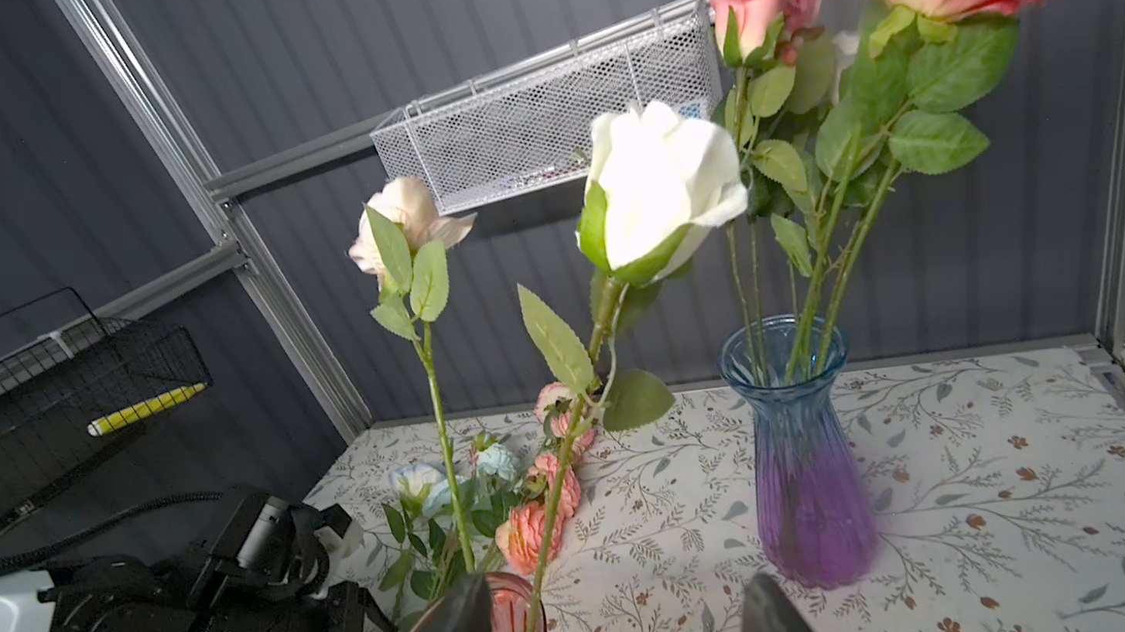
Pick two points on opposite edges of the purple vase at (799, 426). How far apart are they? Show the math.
Physical size ≈ 22.4 cm
Edges: (773, 316), (837, 585)
Size in the image = √((837 − 773)² + (585 − 316)²) = 277 px
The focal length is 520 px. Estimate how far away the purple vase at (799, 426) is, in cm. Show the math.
Depth = focal length × physical size / size in the image = 520 × 22.4 / 277 = 42.1 cm
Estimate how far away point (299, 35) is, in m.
0.697
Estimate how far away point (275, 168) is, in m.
0.784
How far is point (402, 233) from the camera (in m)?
0.341
